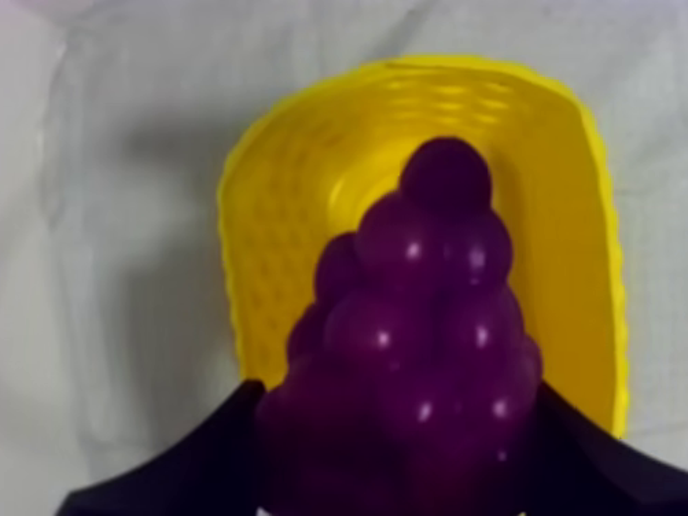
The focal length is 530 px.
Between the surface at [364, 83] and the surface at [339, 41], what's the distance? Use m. 0.141 m
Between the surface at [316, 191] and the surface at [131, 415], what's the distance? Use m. 0.245 m
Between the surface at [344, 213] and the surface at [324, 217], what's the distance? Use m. 0.015 m
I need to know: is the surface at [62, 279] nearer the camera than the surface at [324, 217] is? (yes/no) No
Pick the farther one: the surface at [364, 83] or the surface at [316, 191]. The surface at [316, 191]
